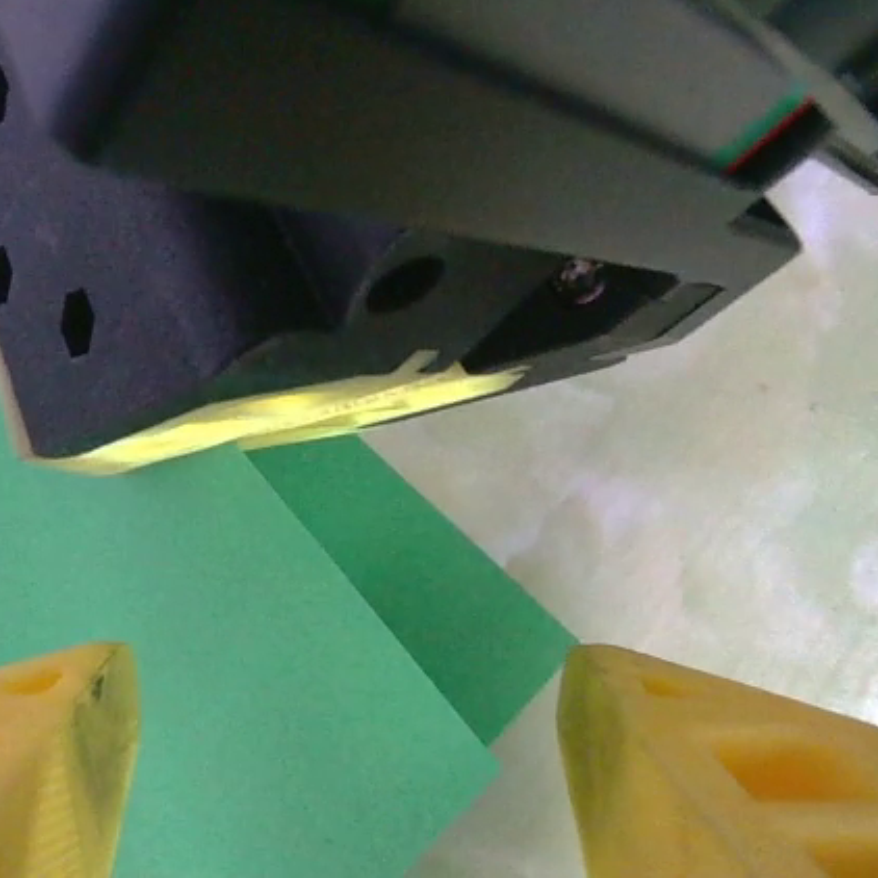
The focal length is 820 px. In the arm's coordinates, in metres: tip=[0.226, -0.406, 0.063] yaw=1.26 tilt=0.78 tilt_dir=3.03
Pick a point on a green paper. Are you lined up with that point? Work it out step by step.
Green paper: at (487, 643)
Where the gripper would land if lowered vertically: (400, 620)
Error right in the image ~ 0.015 m
Error up in the image ~ -0.004 m
Image right, in the arm's axes = (cos(yaw), sin(yaw)) = (cos(1.26), sin(1.26)) = (0.306, 0.952)
Image up, in the arm's axes = (-sin(yaw), cos(yaw)) = (-0.952, 0.306)
Move = error right * image right + error up * image up = 0.015 * (0.306, 0.952) + (-0.004) * (-0.952, 0.306) = (0.008, 0.013) m
New position = tip + move = (0.226, -0.406) + (0.008, 0.013) = (0.234, -0.393) m
Distance to move = sqrt(0.008**2 + 0.013**2) = 0.015 m
Lined up (within 0.02 m)? 0.015 < 0.02, so yes
